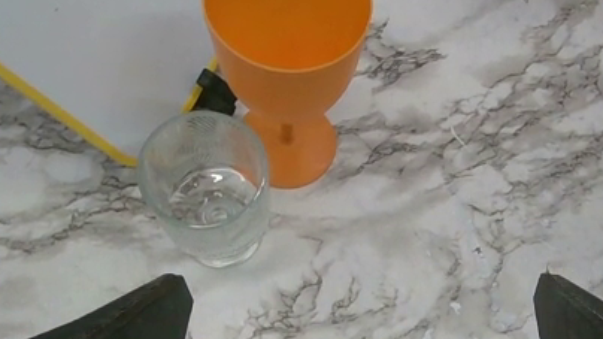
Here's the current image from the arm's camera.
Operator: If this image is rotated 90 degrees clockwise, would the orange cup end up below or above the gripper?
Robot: above
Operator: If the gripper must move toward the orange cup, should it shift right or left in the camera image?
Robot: left
